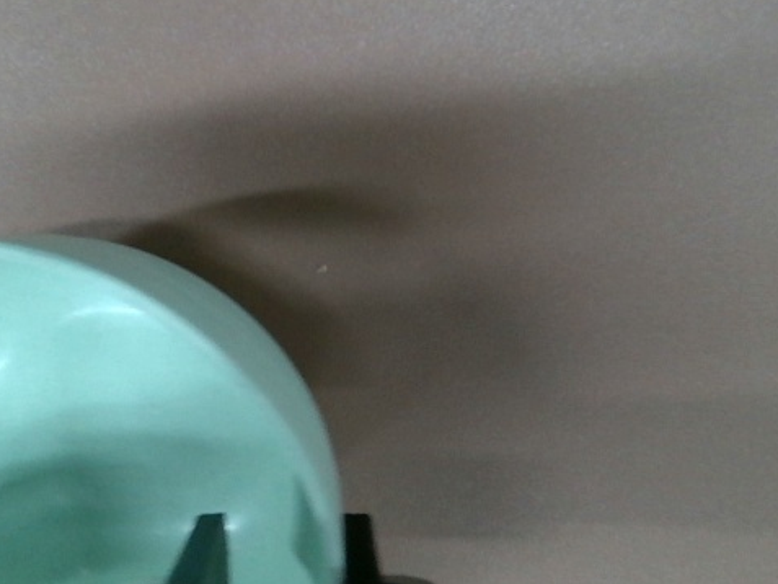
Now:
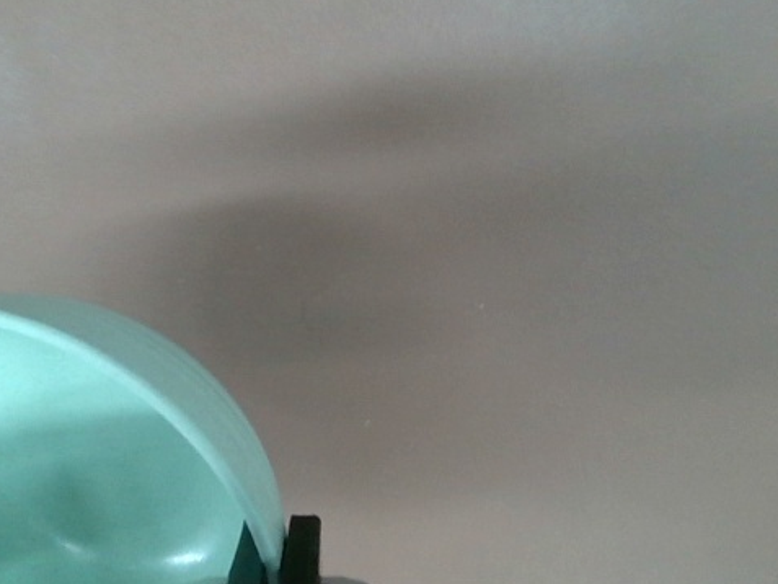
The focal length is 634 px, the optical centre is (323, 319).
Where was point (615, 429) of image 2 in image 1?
[601, 541]
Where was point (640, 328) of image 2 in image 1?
[660, 325]
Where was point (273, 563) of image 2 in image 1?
on the gripper
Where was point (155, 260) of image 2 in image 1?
out of view
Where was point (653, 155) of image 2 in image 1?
out of view
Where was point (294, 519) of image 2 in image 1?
on the gripper
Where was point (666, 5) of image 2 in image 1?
out of view
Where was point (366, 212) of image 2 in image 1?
[52, 56]
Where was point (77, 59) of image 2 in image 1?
out of view
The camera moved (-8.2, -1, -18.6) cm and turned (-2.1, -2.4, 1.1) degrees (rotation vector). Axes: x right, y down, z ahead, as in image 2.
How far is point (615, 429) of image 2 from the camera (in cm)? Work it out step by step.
In image 1: (601, 541)
Lens distortion: small
With the camera's turn undone = (601, 541) rotated by (2.1, 2.4, -1.1) degrees = (634, 514)
Disparity in y = 514 - 429 = 85 px
Pixels from centre = 514 - 319 = 195 px
Depth = (focal length · move down - pixels from centre · move ahead) / disparity = (634 · (-1) - 195 · (-18.6)) / 85 = (-634 - (-3627)) / 85 = 2993 / 85 = 35.2 cm
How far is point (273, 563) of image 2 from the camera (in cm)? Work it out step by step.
In image 1: it moves with the camera, so can't triangulate
Estimated depth ≈ 13.6 cm
